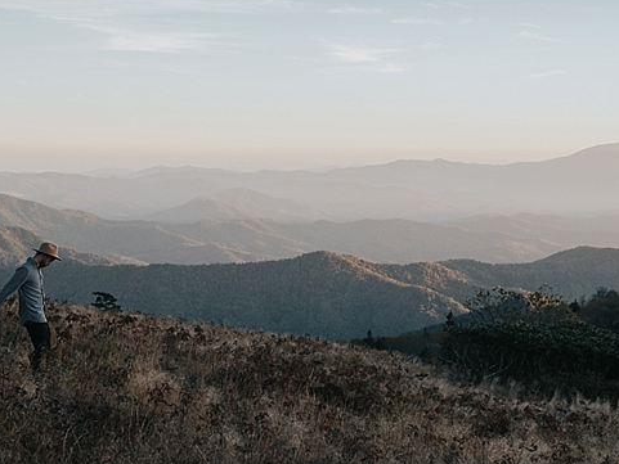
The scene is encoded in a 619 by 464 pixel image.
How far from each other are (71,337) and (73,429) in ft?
12.8

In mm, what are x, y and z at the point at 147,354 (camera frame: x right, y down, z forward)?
(-2353, 1775, 9903)

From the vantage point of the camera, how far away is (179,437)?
20.2 ft

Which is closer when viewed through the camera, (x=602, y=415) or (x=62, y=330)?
(x=62, y=330)

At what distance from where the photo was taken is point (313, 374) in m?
10.4

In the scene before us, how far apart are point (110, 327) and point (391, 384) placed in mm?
4530

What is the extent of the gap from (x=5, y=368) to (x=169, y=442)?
8.47 ft

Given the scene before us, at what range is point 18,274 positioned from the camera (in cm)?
789

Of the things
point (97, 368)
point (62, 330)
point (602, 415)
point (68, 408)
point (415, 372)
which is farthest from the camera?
point (415, 372)

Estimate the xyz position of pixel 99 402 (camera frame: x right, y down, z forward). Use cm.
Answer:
(-208, 170, 673)

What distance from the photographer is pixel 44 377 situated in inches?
292

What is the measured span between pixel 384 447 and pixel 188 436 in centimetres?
212

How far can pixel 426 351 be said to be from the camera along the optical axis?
70.5ft

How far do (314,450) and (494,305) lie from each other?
2426 centimetres

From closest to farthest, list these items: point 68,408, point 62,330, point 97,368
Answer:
point 68,408, point 97,368, point 62,330

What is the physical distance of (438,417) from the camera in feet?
30.9

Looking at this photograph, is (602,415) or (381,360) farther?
(381,360)

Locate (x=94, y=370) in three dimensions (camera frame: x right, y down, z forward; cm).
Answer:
(-256, 166, 809)

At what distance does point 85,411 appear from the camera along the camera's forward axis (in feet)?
20.7

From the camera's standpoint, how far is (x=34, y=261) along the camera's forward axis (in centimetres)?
812

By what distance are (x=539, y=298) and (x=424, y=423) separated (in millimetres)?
26744

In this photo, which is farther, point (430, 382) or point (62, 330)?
point (430, 382)

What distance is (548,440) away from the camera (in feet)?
30.5
